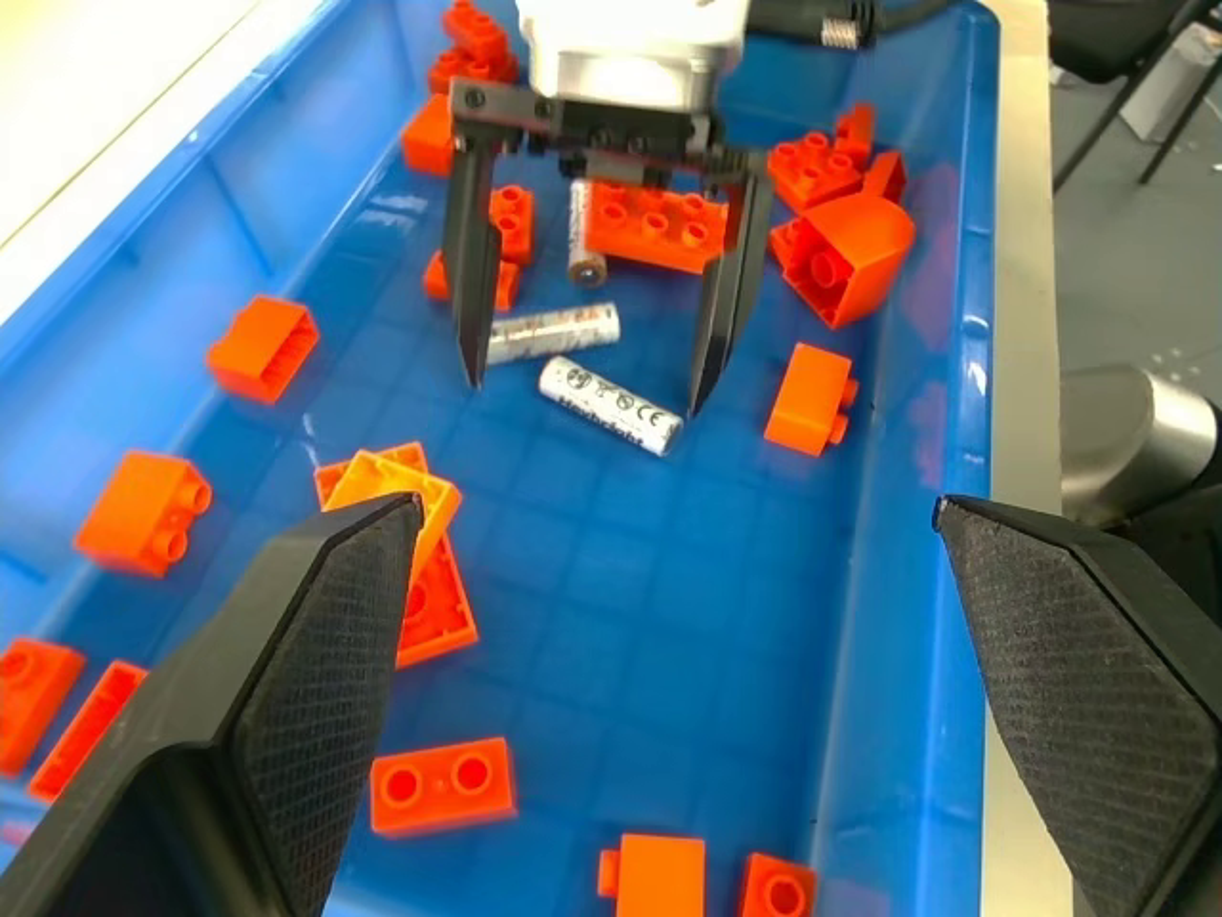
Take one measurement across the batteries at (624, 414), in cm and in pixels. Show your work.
Real size: about 4.7 cm
Opposite edges: (542, 371), (672, 439)
Size in the image = sqrt((672 - 542)^2 + (439 - 371)^2) = 147 px
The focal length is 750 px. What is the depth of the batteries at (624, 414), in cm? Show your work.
Depth = focal length * real size / size in the image = 750 * 4.7 / 147 = 24.0 cm
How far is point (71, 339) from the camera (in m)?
0.186
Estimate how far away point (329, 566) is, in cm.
7.2
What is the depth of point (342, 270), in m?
0.267
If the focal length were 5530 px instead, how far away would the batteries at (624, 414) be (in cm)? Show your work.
Depth = focal length * real size / size in the image = 5530 * 4.7 / 147 = 176.8 cm
